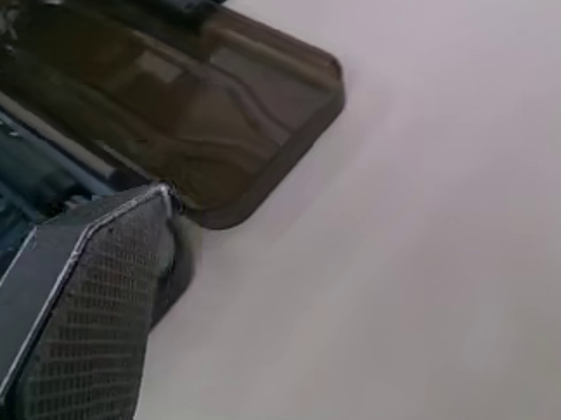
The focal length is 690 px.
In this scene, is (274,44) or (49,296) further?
(274,44)

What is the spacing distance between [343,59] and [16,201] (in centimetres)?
13.1

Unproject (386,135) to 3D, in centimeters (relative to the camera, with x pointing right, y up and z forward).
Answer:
(3.8, 2.7, 24.1)

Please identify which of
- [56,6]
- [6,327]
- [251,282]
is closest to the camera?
[6,327]

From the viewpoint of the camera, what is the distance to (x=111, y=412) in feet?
0.26

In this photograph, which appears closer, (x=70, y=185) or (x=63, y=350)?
(x=63, y=350)

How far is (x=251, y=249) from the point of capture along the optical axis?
0.749 ft

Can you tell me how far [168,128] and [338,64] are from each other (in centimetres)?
6.8

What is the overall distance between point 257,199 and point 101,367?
16.0 centimetres

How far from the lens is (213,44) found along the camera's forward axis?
0.902 feet

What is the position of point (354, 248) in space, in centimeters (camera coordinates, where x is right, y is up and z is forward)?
(2.4, -1.2, 22.0)

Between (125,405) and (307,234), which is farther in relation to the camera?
(307,234)

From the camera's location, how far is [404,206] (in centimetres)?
22.4

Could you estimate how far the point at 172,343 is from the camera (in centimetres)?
21.7

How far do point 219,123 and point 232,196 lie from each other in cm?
3.4

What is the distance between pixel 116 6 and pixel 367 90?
0.405 feet

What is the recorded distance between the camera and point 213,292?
0.22m

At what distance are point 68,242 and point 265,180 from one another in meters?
0.16

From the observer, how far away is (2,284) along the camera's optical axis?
0.232 ft

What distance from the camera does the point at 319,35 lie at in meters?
0.27

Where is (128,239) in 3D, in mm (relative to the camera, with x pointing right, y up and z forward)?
(-19, -4, 86)

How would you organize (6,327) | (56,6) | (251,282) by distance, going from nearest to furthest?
(6,327) → (251,282) → (56,6)

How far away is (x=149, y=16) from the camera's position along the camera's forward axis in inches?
11.49
